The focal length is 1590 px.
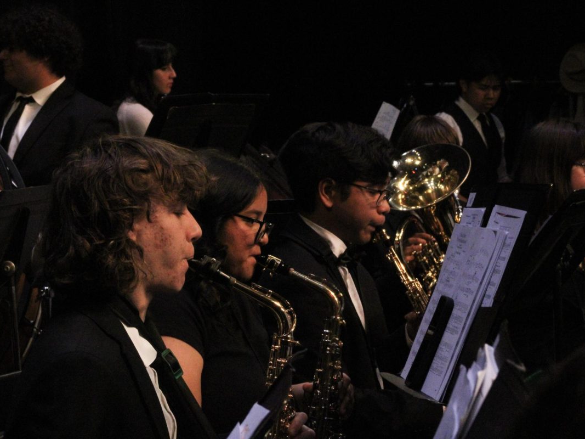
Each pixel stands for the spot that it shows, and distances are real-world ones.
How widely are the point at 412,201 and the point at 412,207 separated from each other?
4 cm

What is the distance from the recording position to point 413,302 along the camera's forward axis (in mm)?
5661

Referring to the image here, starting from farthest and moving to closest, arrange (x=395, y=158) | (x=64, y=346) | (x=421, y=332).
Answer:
1. (x=395, y=158)
2. (x=421, y=332)
3. (x=64, y=346)

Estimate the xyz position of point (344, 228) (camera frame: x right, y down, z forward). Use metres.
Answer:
(0.17, 0.03, 5.23)

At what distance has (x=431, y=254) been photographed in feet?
21.6

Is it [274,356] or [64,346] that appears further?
[274,356]

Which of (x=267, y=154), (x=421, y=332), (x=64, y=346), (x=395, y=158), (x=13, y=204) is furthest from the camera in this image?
(x=267, y=154)

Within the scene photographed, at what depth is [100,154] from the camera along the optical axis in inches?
126

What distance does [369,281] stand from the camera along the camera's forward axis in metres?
5.48

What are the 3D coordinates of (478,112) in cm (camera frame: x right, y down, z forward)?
(116, -67, 995)

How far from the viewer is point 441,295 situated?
3.81 metres

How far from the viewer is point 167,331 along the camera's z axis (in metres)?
3.70

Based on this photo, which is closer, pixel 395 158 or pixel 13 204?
pixel 13 204

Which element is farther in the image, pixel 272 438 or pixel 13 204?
pixel 13 204

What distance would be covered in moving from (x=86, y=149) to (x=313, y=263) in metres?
1.75

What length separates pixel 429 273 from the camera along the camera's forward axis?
6.39 meters

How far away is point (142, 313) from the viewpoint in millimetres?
3322

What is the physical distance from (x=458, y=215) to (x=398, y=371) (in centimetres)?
140

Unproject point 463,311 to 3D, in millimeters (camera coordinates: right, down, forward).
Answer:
(387, 209, 3590)

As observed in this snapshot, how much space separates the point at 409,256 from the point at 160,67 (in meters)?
2.62

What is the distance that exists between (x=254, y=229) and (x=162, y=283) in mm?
1005

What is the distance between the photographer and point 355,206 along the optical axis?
5180 millimetres

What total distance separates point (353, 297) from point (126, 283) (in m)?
2.08
